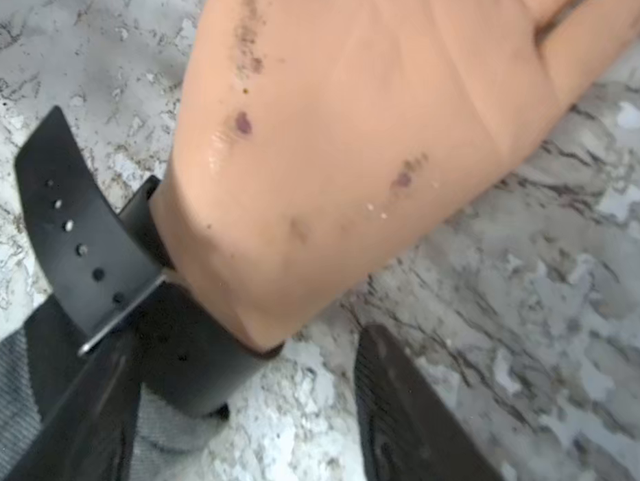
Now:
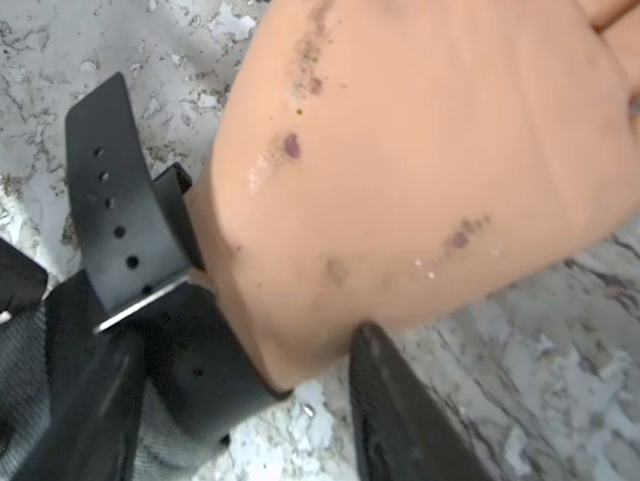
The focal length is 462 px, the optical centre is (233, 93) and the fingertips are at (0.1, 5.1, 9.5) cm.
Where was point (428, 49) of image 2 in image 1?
[353, 13]
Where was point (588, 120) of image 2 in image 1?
[501, 53]
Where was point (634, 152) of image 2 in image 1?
[543, 75]
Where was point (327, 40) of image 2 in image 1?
[261, 21]
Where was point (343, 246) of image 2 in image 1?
[302, 204]
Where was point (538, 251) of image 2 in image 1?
[474, 177]
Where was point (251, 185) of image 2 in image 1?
[211, 166]
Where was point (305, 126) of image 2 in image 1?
[252, 103]
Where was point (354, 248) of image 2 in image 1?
[312, 204]
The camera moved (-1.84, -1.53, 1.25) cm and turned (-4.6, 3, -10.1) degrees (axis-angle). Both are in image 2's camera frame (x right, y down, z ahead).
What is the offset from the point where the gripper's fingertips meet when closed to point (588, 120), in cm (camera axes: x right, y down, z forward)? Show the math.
In image 1: (501, 53)
Lens distortion: small
Without the rotation = (501, 53) rotated by (4.6, -3, 10.1) degrees = (477, 62)
Shift in x = 477 − 588 = -111 px
Pixels from centre = 477 − 233 = 244 px
Depth = (focal length × move right − pixels from centre × move ahead) ÷ shift = (462 × (-1.84) − 244 × 1.25) ÷ (-111) = (-850.08 − 305) ÷ (-111) = -1155.08 ÷ (-111) = 10.4 cm
Right of the camera = (x − centre x) × depth ÷ focal length = (588 − 233) × 10.4 ÷ 462 = 8.0 cm
Down from the camera = (y − centre y) × depth ÷ focal length = (120 − 93) × 10.4 ÷ 462 = 0.6 cm
From the fingertips = (right, down, depth) − fingertips = (8.0, 0.6, 10.4) − (0.1, 5.1, 9.5) = (7.9, -4.5, 0.9) cm
Between the fingers? no
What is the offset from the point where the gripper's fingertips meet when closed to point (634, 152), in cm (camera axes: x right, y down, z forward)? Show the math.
In image 1: (543, 75)
Lens distortion: small
Without the rotation = (543, 75) rotated by (4.6, -3, 10.1) degrees = (511, 90)
Shift in x = 511 − 634 = -123 px
Pixels from centre = 511 − 233 = 278 px
Depth = (focal length × move right − pixels from centre × move ahead) ÷ shift = (462 × (-1.84) − 278 × 1.25) ÷ (-123) = (-850.08 − 347.5) ÷ (-123) = -1197.58 ÷ (-123) = 9.7 cm
Right of the camera = (x − centre x) × depth ÷ focal length = (634 − 233) × 9.7 ÷ 462 = 8.4 cm
Down from the camera = (y − centre y) × depth ÷ focal length = (152 − 93) × 9.7 ÷ 462 = 1.2 cm
From the fingertips = (right, down, depth) − fingertips = (8.4, 1.2, 9.7) − (0.1, 5.1, 9.5) = (8.3, -3.9, 0.2) cm
Between the fingers? no
